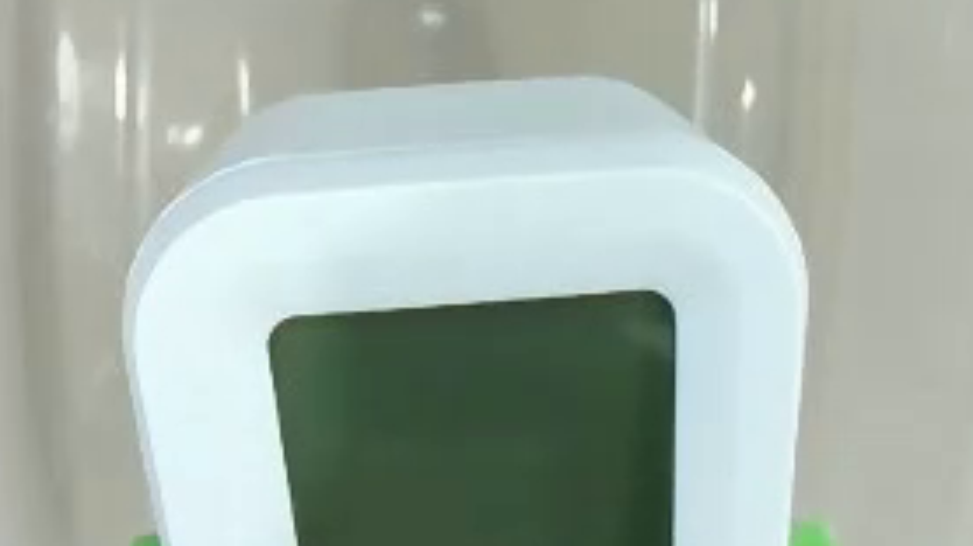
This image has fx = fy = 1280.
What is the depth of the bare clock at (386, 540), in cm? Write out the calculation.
Real size ≈ 6.1 cm
Endpoints: (162, 540), (782, 540)
Size in pixels = 782 - 162 = 620 px
Distance = focal length · real size / size in pixels = 1280 · 6.1 / 620 = 12.6 cm
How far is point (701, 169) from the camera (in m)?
0.112
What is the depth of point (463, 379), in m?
0.116
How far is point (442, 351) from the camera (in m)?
0.115
